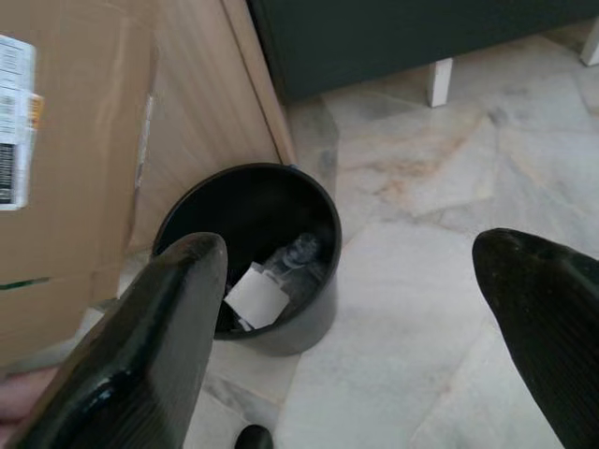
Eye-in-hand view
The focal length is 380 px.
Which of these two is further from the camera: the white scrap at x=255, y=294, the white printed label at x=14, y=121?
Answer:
The white scrap.
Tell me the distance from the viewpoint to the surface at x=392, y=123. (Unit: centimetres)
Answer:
94.7 centimetres.
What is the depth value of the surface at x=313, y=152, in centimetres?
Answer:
95.0 centimetres.
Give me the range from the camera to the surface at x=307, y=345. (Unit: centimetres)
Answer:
68.3 centimetres.
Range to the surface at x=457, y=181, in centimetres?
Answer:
84.2 centimetres.
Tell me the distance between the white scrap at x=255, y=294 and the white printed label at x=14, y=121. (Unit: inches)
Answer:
21.0 inches.
